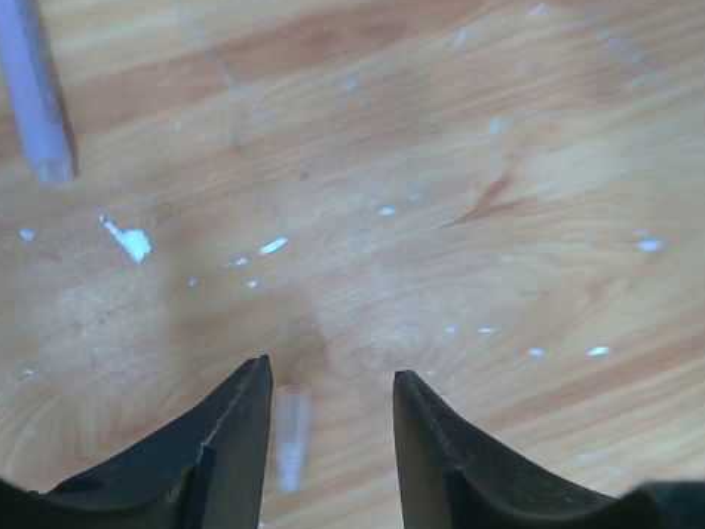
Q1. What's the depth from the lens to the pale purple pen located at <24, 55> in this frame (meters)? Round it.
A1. roughly 0.15 meters

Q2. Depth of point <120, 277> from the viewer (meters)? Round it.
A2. roughly 0.17 meters

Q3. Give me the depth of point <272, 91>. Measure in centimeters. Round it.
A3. roughly 18 centimeters

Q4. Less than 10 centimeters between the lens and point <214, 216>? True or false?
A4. false

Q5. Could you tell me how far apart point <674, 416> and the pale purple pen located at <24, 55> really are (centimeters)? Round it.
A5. roughly 25 centimeters

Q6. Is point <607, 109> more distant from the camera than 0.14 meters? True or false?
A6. true

